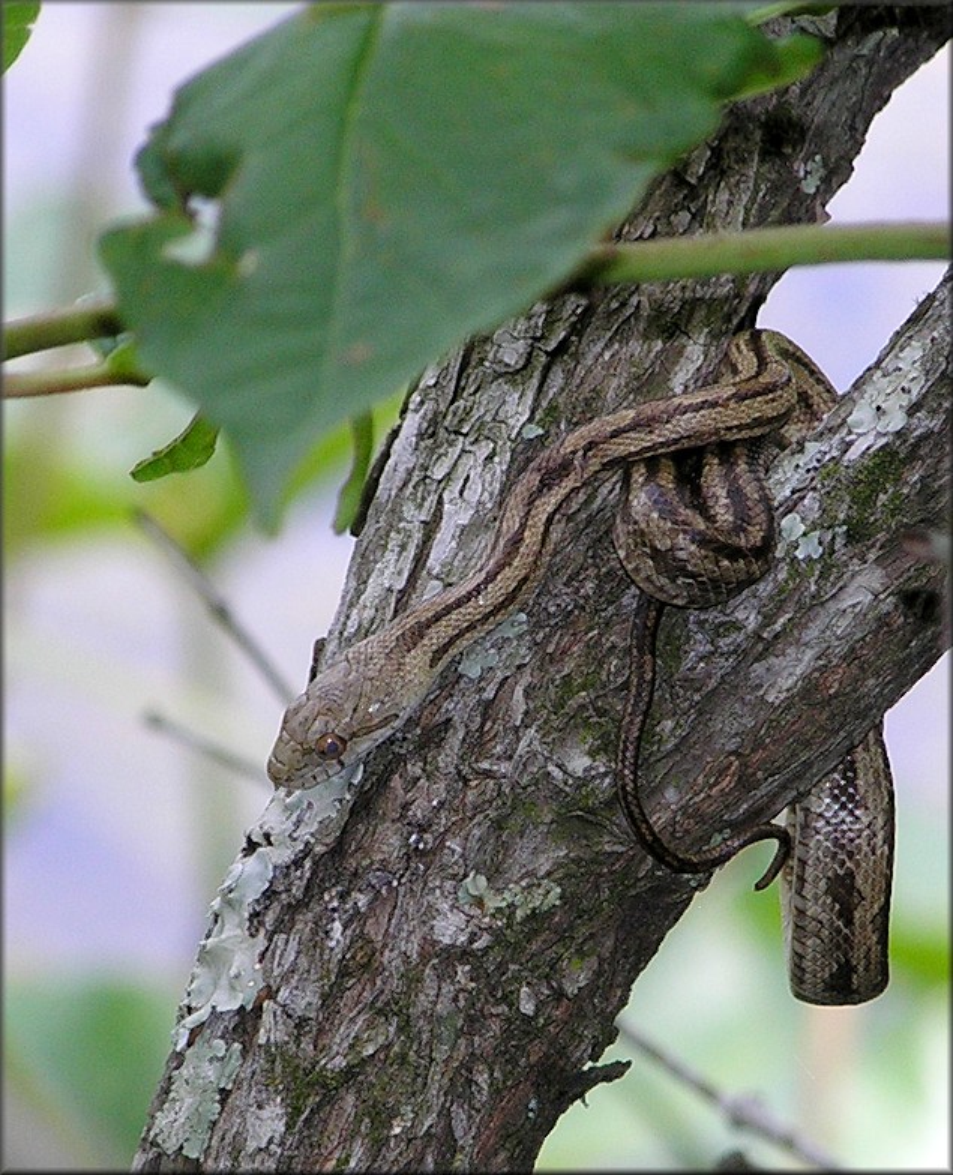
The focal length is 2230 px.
### what depth is the thin twig near [215, 604] at
A. 1222 millimetres B. 567 millimetres
B.

